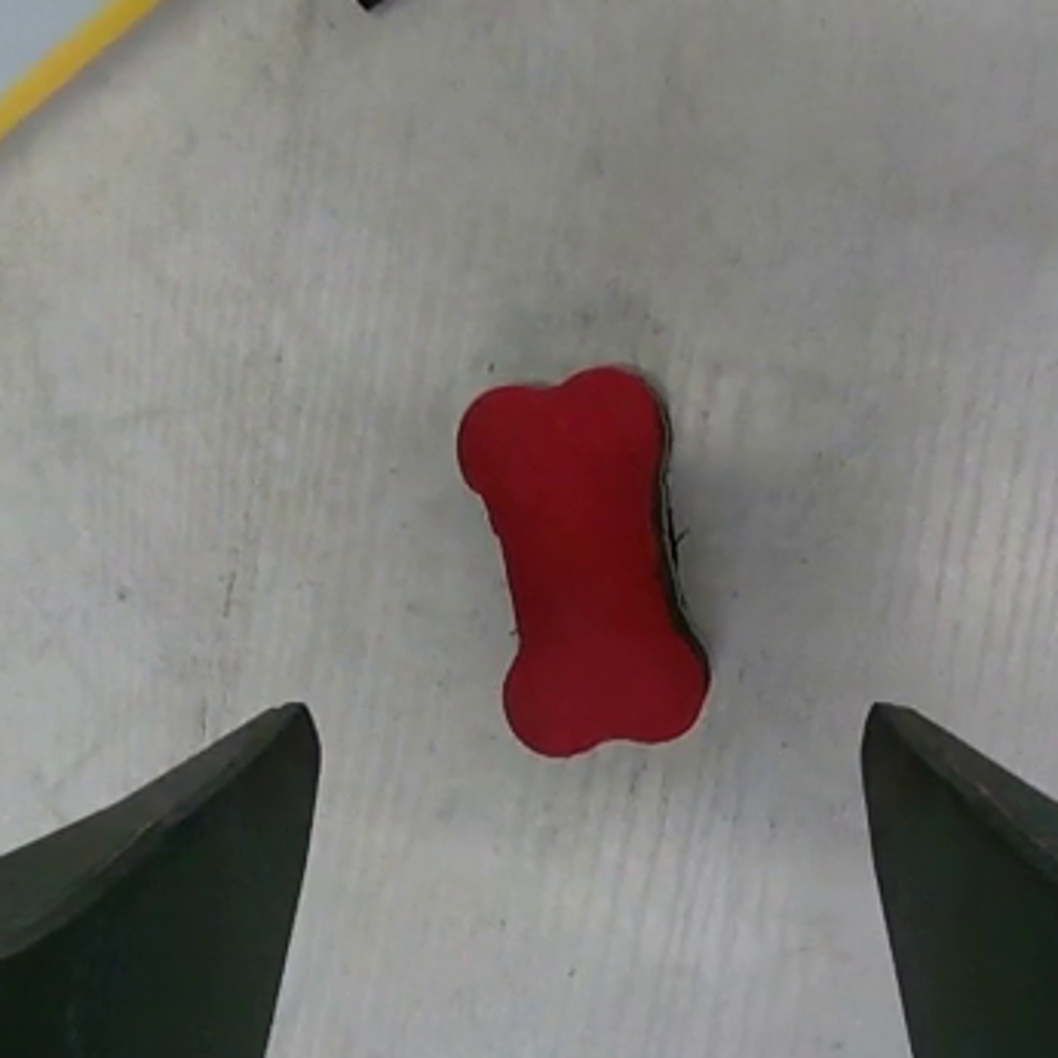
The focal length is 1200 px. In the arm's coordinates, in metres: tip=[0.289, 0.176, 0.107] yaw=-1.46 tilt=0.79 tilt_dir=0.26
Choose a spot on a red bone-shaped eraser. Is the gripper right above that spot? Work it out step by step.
Red bone-shaped eraser: pixel (587, 568)
Going straight down, the gripper lands at: (652, 652)
Error right in the picture ~ -0.011 m
Error up in the picture ~ 0.016 m
Picture right, in the arm's axes = (cos(yaw), sin(yaw)) = (cos(-1.46), sin(-1.46)) = (0.111, -0.994)
Picture up, in the arm's axes = (-sin(yaw), cos(yaw)) = (0.994, 0.111)
Move = error right * picture right + error up * picture up = -0.011 * (0.111, -0.994) + 0.016 * (0.994, 0.111) = (0.015, 0.013) m
New position = tip + move = (0.289, 0.176) + (0.015, 0.013) = (0.304, 0.189) m
Length of the move = sqrt(0.015**2 + 0.013**2) = 0.01985 m
Lined up (within 0.02 m)? 0.01985 < 0.02, so yes
